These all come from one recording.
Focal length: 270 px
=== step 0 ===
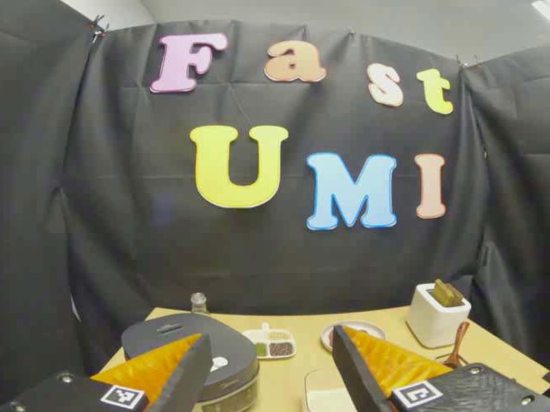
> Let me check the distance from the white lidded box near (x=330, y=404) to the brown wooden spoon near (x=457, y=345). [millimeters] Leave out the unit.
356
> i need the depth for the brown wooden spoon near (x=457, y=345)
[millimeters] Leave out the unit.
467
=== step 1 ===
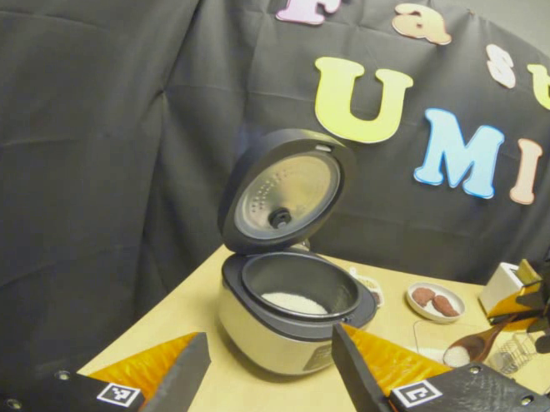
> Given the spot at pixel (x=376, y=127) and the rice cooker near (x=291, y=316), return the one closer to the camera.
rice cooker near (x=291, y=316)
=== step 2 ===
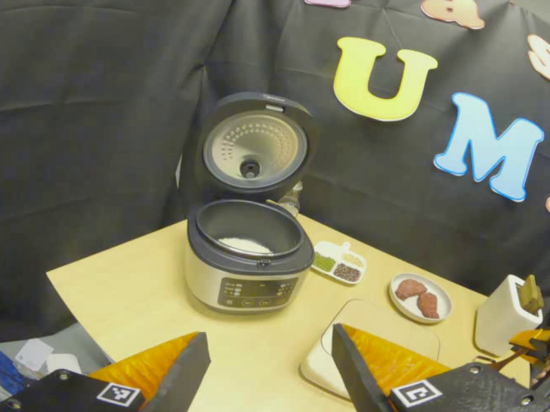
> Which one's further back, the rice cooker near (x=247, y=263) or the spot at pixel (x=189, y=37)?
spot at pixel (x=189, y=37)
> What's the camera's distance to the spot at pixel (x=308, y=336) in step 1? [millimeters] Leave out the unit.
331
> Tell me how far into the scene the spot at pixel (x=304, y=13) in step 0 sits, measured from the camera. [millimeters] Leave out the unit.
969
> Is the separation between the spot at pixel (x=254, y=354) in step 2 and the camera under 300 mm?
No
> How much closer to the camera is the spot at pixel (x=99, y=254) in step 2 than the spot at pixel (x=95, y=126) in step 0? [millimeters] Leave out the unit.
303
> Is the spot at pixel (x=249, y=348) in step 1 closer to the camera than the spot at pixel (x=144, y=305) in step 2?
Yes
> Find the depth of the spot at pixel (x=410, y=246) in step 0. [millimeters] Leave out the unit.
1016
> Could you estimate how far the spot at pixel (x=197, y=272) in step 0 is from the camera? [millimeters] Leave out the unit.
933
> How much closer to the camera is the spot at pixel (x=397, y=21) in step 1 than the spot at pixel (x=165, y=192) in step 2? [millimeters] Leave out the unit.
389
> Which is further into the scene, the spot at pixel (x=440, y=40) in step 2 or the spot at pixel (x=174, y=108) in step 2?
spot at pixel (x=174, y=108) in step 2
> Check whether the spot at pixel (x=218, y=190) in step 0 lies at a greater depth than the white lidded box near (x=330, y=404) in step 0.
Yes
